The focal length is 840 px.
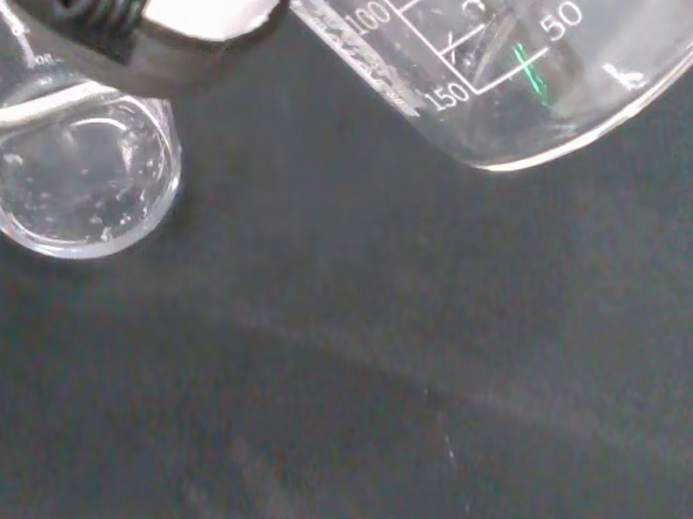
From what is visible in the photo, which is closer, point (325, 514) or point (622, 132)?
point (325, 514)

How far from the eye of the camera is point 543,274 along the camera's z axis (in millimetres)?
279

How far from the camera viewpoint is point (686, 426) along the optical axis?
26.7cm

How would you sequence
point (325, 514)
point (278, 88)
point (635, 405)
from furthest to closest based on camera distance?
point (278, 88) → point (635, 405) → point (325, 514)

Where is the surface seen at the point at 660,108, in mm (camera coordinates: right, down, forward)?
(112, -54, 305)

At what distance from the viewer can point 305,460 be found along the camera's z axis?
25.1 centimetres

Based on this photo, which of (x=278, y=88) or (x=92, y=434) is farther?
(x=278, y=88)

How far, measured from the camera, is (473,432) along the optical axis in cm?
25.9

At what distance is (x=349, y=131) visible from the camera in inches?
11.37

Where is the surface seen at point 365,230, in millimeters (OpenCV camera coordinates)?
(6, -10, 277)

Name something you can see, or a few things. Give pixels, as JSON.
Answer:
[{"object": "held beaker", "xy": [528, 37]}, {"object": "standing beaker", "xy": [72, 181]}]

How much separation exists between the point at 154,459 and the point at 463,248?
0.387ft

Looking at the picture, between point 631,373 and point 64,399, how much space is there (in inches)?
6.90

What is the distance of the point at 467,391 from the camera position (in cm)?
26.3

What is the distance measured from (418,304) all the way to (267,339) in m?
0.05

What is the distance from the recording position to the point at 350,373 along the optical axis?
26.1cm

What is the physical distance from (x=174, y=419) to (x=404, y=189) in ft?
0.35

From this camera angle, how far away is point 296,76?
11.56 inches
